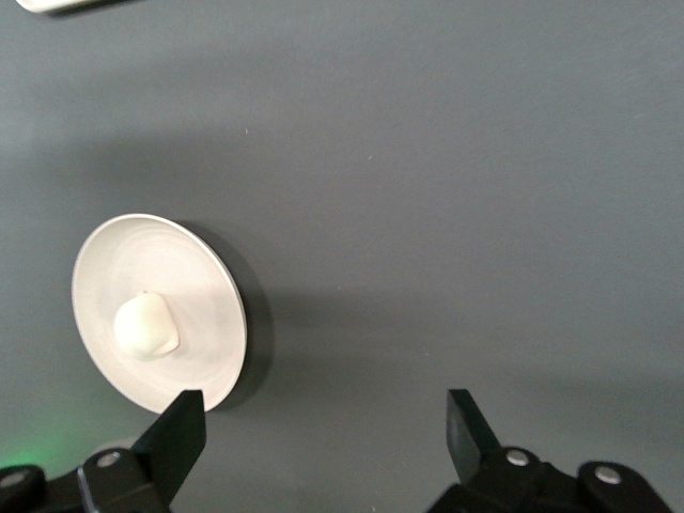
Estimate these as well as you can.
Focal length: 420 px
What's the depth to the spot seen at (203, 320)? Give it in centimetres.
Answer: Its depth is about 39.2 centimeters.
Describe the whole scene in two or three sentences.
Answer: A pale round dish holding a small, smooth, cream-coloured lump sits on the left of a plain grey surface. Black gripper parts with metal screws reach in from the bottom corners, and a faint green glow shows at the lower left. Part of another pale object is just visible at the top left corner.
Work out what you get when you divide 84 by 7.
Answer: 84 divided by 7 is 12.
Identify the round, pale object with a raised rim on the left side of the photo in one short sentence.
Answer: It is a shallow, pale dish, like a small plate.
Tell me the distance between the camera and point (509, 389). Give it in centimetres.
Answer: Approximately 32.4 centimeters.
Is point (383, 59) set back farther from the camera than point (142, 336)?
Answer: nope
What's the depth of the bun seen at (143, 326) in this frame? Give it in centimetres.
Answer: 37.3 centimeters.
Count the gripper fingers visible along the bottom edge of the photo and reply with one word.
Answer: Two.
